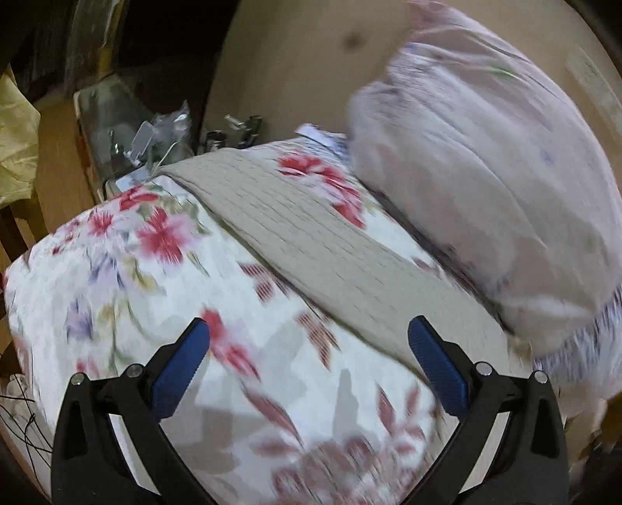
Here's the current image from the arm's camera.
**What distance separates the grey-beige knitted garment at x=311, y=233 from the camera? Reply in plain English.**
It's 0.230 metres away.

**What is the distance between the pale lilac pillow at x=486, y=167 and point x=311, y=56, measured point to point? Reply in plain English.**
Around 0.437 metres, point to point.

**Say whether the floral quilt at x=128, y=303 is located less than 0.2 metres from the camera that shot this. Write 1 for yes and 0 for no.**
1

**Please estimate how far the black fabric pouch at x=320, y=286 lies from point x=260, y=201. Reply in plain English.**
I can't answer that: there isn't a black fabric pouch in the photo.

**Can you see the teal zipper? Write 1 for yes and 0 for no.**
0

